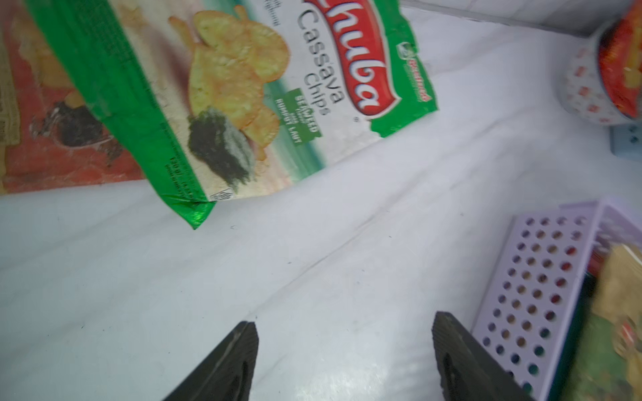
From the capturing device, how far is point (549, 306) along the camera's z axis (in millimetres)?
183

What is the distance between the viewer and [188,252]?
0.624 feet

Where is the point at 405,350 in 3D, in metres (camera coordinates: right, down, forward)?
(0.079, 0.144, 0.231)

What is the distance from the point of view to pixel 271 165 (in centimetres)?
20.2

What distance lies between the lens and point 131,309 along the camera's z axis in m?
0.179

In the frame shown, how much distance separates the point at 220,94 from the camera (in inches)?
7.22

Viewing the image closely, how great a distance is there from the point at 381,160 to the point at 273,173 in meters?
0.111

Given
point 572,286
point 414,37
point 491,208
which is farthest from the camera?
point 491,208

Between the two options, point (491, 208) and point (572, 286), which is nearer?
point (572, 286)

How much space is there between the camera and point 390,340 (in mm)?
228

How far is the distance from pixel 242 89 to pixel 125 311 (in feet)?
0.634

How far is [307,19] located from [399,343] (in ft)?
1.001

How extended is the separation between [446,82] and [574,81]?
18.8 centimetres

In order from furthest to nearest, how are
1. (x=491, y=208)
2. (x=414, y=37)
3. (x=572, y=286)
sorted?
(x=491, y=208) > (x=414, y=37) > (x=572, y=286)

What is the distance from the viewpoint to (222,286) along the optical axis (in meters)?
0.196

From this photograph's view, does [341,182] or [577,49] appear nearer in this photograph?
[341,182]

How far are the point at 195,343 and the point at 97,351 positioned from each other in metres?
0.068

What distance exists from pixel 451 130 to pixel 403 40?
0.104 metres

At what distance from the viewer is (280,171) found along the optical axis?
20.5 centimetres

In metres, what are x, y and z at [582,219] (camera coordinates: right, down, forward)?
(0.228, 0.016, 0.201)

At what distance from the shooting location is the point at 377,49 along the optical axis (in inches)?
8.66

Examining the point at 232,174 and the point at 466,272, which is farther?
the point at 466,272

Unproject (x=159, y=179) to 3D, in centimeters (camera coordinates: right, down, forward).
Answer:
(-12.4, -1.4, 16.5)
